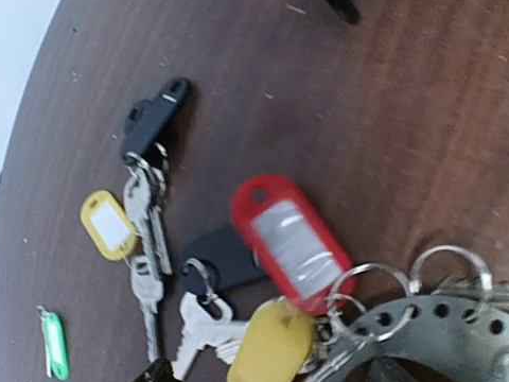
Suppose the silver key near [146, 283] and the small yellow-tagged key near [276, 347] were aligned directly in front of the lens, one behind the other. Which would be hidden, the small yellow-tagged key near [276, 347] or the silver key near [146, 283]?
The silver key.
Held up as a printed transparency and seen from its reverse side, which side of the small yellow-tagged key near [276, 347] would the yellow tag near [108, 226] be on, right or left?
Right.
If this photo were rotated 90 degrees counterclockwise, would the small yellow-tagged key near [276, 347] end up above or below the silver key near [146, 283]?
Above.
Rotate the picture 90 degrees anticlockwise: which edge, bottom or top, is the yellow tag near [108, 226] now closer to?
Bottom.
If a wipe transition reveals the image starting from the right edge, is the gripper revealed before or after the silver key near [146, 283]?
Before.
